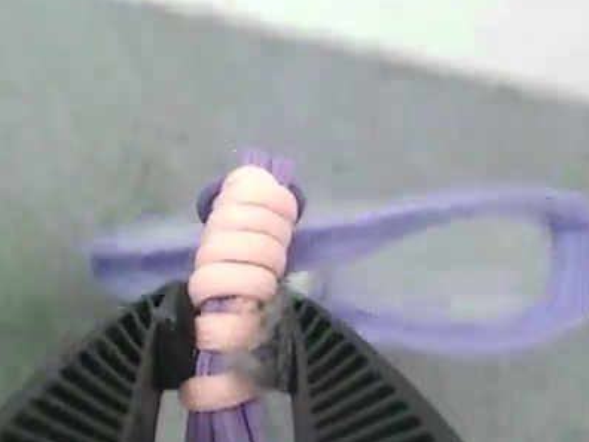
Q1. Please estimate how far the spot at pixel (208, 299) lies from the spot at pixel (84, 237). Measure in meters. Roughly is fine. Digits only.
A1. 0.25

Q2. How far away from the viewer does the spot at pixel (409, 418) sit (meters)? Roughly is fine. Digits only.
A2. 0.09

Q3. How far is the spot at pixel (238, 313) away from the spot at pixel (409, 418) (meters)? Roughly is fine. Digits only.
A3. 0.04

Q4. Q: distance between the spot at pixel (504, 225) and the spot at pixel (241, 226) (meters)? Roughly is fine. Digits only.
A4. 0.36

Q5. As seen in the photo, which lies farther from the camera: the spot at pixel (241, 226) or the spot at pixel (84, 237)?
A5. spot at pixel (84, 237)

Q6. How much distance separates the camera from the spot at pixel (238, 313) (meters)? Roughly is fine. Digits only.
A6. 0.13

